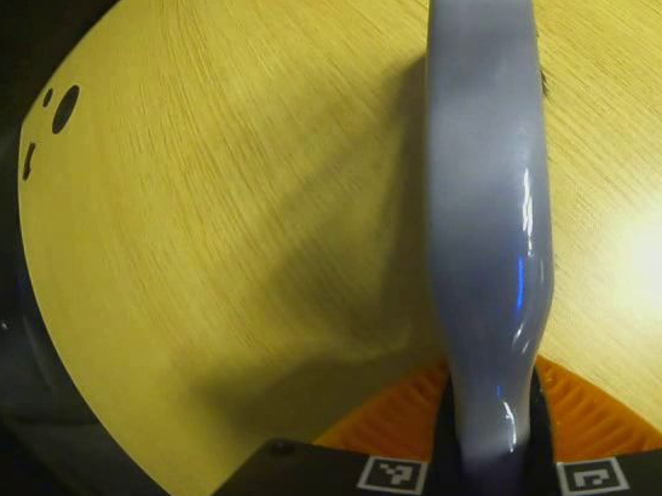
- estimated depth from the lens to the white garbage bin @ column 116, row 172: Not in view.
